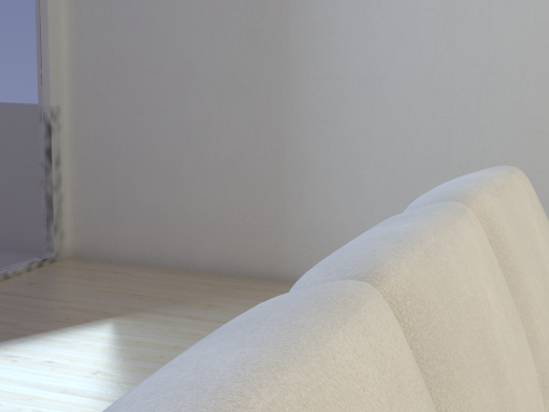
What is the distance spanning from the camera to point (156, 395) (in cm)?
73

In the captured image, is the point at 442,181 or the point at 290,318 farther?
the point at 442,181

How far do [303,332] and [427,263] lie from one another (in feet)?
1.30

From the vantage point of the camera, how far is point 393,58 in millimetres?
4119

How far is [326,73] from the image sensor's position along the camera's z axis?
13.9 ft

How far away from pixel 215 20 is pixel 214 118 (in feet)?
1.47

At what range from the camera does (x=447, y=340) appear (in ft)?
3.75

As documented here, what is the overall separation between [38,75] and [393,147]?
5.69 feet

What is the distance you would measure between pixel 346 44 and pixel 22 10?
4.95ft

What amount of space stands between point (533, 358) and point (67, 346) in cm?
220

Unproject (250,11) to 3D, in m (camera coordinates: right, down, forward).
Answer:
(-0.11, -0.88, 4.32)

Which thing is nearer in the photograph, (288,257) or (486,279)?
(486,279)

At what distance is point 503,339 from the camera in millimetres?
1334

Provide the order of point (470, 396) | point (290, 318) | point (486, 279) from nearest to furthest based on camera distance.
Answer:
point (290, 318) < point (470, 396) < point (486, 279)

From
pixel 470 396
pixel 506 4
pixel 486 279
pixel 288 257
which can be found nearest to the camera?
pixel 470 396

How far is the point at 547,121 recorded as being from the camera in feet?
12.9

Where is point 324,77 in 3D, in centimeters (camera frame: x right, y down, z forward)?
(22, -57, 425)

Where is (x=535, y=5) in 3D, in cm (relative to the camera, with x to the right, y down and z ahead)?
(106, -81, 387)

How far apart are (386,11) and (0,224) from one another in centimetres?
198

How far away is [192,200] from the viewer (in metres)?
4.58

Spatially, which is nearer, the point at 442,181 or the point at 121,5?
the point at 442,181

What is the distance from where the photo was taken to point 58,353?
3389mm

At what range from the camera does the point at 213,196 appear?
4.53 metres
